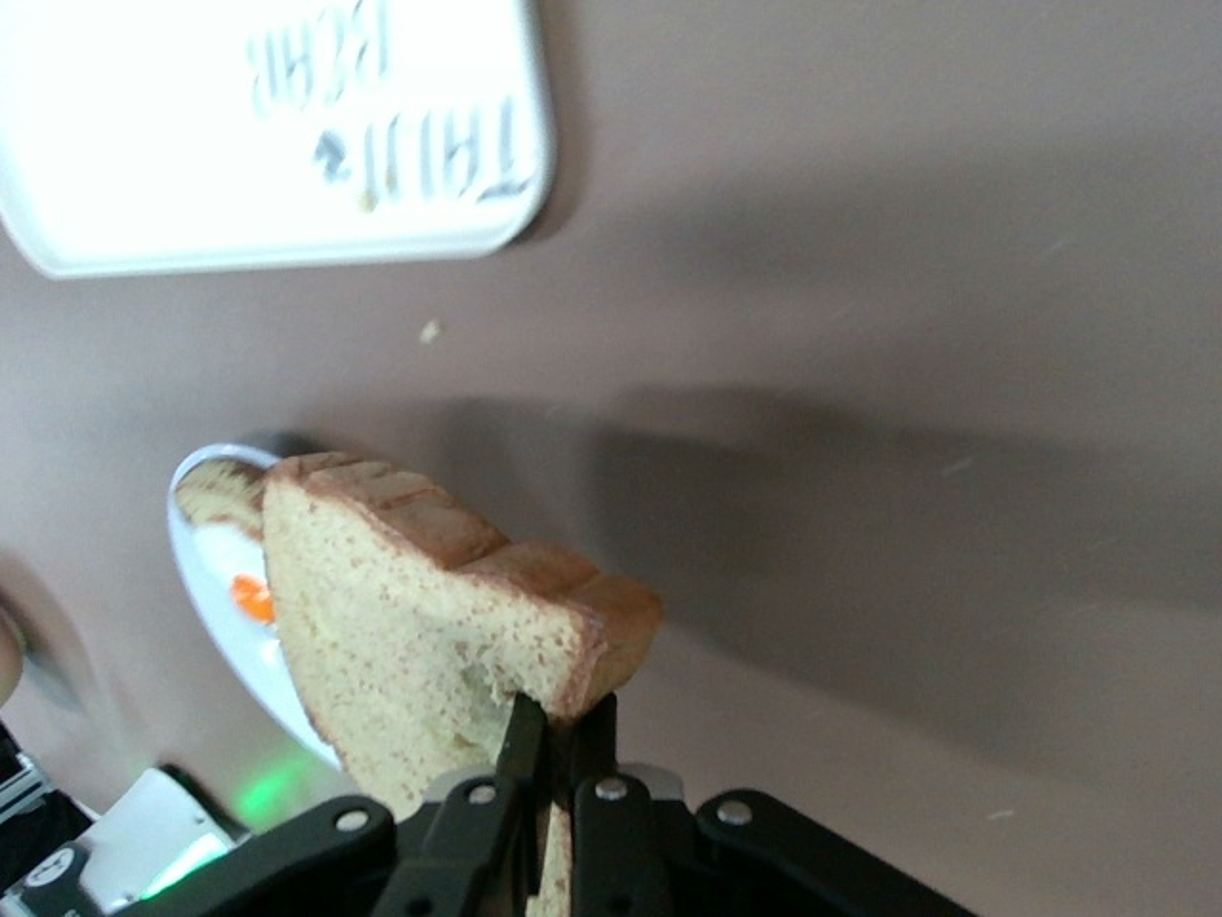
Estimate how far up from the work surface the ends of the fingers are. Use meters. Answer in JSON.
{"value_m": 0.116}
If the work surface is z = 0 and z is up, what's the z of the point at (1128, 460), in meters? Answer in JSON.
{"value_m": 0.000}
